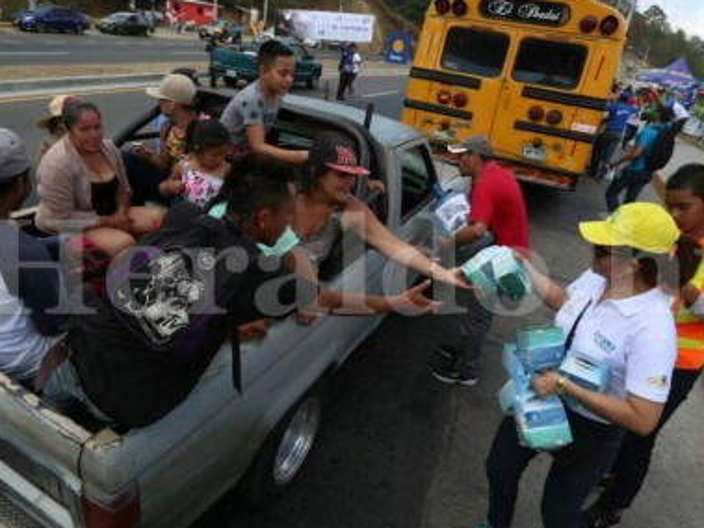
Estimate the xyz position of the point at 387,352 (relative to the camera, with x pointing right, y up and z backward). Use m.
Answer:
(0.28, -0.72, -4.51)

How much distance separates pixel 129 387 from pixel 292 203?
2.86ft

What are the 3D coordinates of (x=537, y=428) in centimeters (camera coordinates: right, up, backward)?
(69, -62, -211)

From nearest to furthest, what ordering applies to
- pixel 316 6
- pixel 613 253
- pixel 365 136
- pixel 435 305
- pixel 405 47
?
pixel 613 253, pixel 435 305, pixel 365 136, pixel 405 47, pixel 316 6

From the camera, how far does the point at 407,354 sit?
4533mm

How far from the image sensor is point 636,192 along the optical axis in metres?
8.31

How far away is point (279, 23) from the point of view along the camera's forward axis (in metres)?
49.5

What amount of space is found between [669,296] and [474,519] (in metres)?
1.59

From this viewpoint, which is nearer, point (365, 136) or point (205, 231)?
point (205, 231)

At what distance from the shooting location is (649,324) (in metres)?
2.01

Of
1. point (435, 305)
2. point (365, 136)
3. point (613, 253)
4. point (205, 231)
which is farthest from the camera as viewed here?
point (365, 136)

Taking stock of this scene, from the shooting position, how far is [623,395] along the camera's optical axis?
6.96ft

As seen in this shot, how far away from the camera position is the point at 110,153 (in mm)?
3449

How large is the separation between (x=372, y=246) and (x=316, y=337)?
27.6 inches

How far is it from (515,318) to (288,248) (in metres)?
3.81

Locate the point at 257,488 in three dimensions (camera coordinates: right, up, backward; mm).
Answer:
(-459, -1072, -2611)

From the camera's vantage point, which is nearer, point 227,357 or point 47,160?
point 227,357

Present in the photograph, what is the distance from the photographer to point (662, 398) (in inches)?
77.8

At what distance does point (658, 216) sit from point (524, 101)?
6.31m

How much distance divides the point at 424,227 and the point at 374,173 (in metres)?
0.85

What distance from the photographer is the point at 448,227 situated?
3799 millimetres

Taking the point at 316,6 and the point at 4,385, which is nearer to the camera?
the point at 4,385

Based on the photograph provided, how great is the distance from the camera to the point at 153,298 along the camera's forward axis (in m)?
1.57
